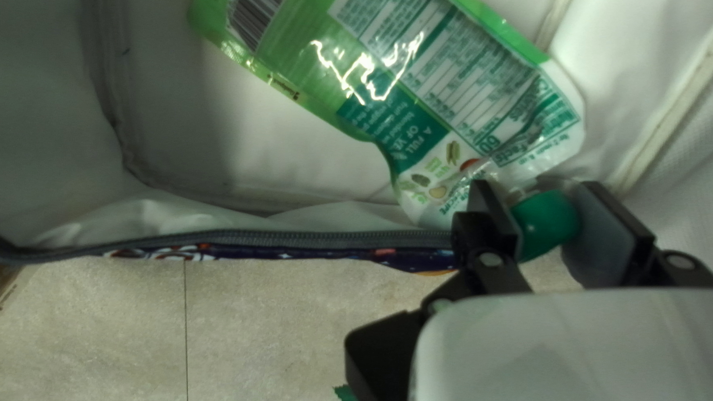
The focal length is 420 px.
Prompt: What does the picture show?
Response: A black gripper holds the green cap of a green and white food pouch in an open zippered bag with a pale lining.

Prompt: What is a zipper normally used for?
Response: It is used to open and close things such as bags or clothes.

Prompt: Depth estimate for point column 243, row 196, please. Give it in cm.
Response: 21.3 cm

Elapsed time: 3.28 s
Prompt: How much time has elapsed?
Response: 3.28 s

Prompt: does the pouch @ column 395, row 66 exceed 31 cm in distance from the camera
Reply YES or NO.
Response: NO

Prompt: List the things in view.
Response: Food pouch, green cap, zippered bag, gripper, tiled floor

